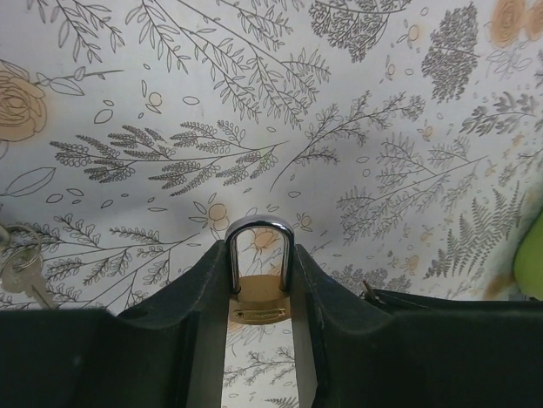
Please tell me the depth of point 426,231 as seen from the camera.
approximately 30.1 centimetres
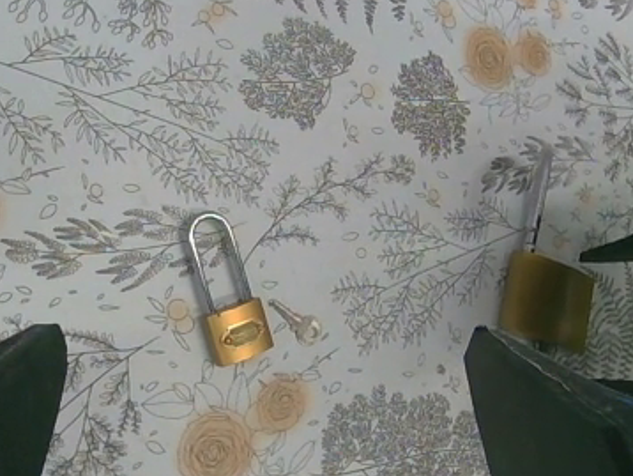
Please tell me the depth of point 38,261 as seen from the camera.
approximately 29.6 centimetres
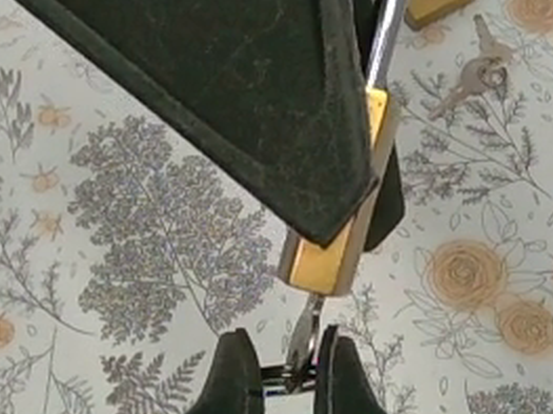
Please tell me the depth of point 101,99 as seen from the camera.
approximately 50.9 centimetres
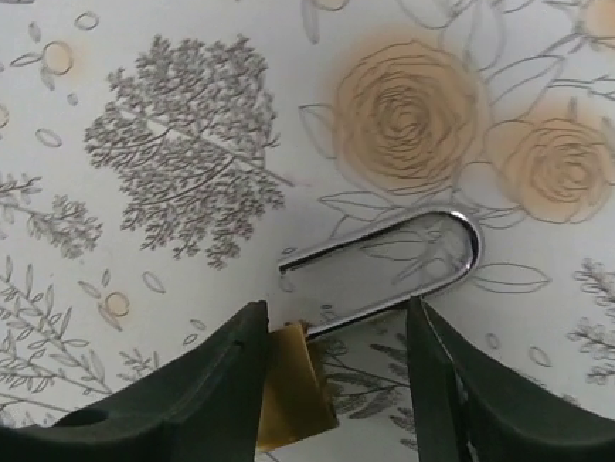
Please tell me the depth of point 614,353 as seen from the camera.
approximately 14.2 centimetres
